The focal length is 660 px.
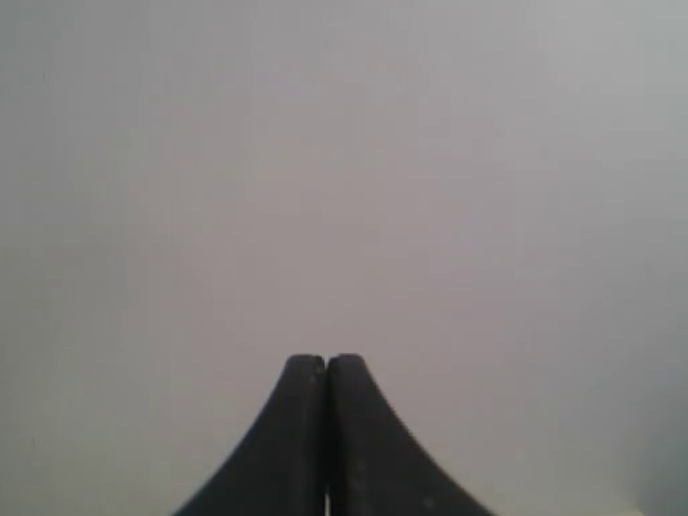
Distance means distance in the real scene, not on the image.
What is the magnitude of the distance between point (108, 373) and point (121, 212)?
0.146 m

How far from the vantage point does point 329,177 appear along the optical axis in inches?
21.31

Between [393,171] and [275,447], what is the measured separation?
0.476 meters

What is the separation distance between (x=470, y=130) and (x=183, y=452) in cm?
38.2

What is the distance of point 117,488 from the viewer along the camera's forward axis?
61.4cm

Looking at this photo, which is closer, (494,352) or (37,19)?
(37,19)

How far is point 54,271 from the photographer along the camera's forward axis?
20.98 inches

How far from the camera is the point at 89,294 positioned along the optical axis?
1.786 ft

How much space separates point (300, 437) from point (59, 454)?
57.7 cm

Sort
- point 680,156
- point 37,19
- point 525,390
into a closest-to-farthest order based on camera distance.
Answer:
point 37,19
point 680,156
point 525,390

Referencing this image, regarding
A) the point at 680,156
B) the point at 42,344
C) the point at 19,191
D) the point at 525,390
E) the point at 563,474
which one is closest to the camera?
the point at 19,191

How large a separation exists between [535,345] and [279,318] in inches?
9.60

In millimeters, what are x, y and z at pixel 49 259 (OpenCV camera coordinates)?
(-237, 1, 529)

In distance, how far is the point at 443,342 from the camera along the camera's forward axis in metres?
0.618

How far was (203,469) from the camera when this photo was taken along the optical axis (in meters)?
0.621

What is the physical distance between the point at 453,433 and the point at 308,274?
0.220m

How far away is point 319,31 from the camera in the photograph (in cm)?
50.0

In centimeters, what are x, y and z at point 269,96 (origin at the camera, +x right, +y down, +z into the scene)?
(-5.8, -12.6, 51.0)

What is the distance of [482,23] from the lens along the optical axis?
52.2cm

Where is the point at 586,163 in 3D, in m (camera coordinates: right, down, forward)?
(0.209, -0.082, 0.580)

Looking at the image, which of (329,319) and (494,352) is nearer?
(329,319)

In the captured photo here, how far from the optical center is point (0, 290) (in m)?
0.529

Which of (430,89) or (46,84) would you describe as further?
(430,89)
